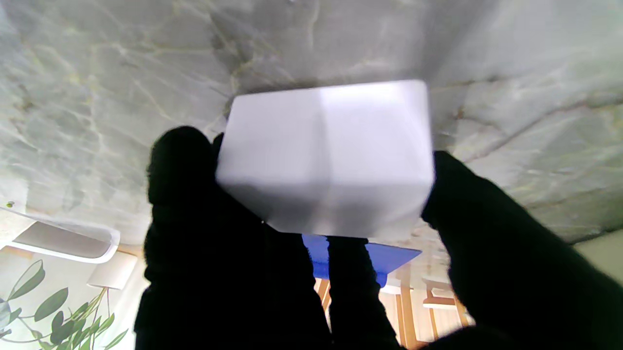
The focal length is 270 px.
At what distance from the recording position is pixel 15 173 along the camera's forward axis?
18.8cm

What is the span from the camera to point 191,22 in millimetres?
67

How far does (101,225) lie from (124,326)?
22.4 centimetres

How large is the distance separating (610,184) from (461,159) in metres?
0.062

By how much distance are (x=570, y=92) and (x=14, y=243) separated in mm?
714

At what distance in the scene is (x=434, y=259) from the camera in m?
0.253

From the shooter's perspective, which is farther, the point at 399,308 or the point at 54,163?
the point at 399,308

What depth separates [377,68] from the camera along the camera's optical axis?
0.072m

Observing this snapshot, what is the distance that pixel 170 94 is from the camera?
0.301 feet

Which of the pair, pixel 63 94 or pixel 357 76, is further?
pixel 63 94

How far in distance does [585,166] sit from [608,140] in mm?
15

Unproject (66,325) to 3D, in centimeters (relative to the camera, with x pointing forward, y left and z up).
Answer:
(42.9, 39.2, -24.6)

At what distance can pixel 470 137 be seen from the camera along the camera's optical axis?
0.294ft

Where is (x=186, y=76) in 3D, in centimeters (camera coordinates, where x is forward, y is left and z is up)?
(8.3, 3.7, 3.2)

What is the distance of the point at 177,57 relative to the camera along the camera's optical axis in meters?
0.077

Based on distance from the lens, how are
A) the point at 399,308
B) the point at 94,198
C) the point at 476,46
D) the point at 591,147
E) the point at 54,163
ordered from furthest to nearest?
the point at 399,308, the point at 94,198, the point at 54,163, the point at 591,147, the point at 476,46

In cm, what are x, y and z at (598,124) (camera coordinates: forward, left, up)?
(7.8, -8.8, 1.6)

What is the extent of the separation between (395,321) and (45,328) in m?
0.579

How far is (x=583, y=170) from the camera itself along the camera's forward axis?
0.097 m

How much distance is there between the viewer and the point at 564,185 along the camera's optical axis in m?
0.107

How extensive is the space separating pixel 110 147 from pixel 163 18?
9.4cm

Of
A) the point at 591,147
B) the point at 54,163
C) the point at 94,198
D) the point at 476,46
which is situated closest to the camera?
the point at 476,46

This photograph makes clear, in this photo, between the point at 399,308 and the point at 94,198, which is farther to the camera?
the point at 399,308
